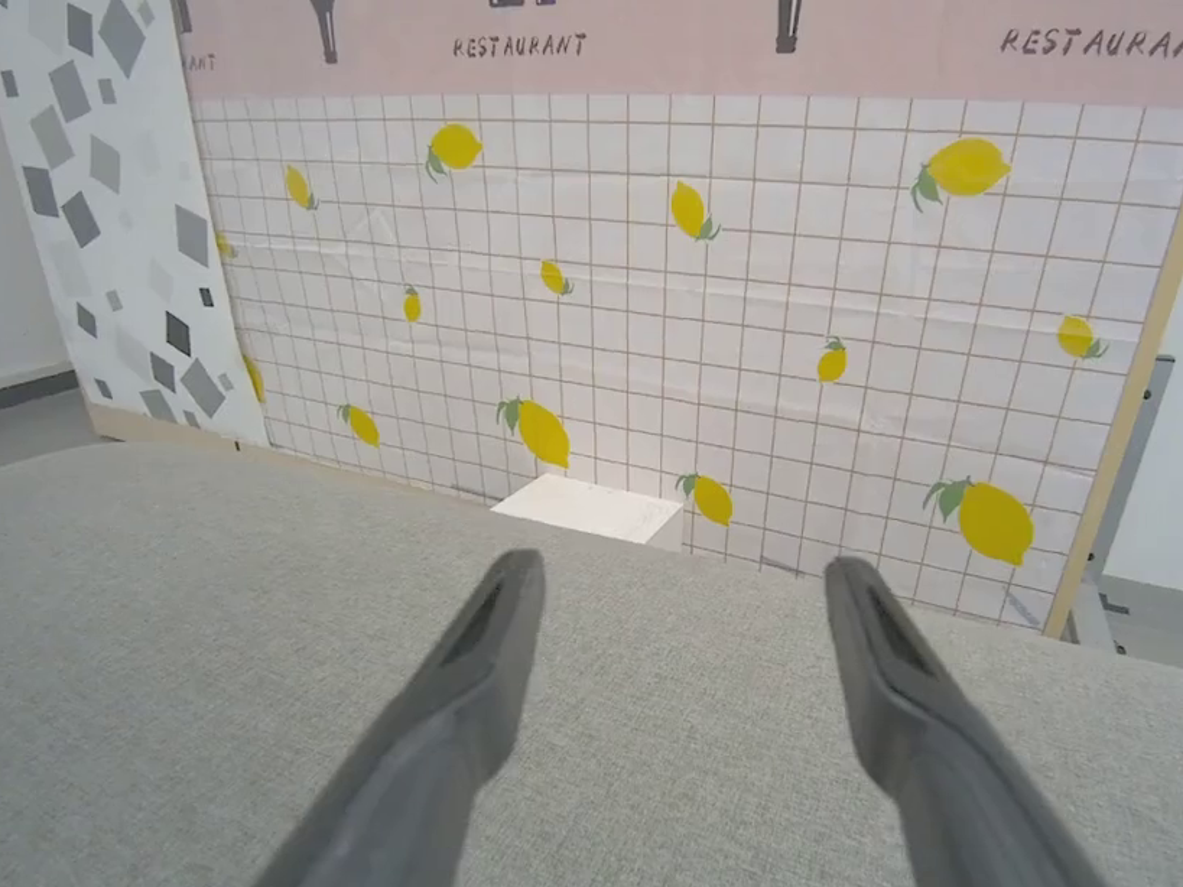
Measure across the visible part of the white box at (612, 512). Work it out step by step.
Real span ≈ 23.8 cm
Endpoints: (516, 491), (682, 528)
Span in the image = √((682 - 516)² + (528 - 491)²) = 170 px
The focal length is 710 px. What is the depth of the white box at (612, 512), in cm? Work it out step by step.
Distance = focal length × real span / span in the image = 710 × 23.8 / 170 = 99.4 cm
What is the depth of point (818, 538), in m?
0.90
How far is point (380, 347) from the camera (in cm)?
106.7
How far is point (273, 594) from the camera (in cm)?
34.0
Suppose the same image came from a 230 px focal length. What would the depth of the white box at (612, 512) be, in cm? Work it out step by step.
Distance = focal length × real span / span in the image = 230 × 23.8 / 170 = 32.2 cm
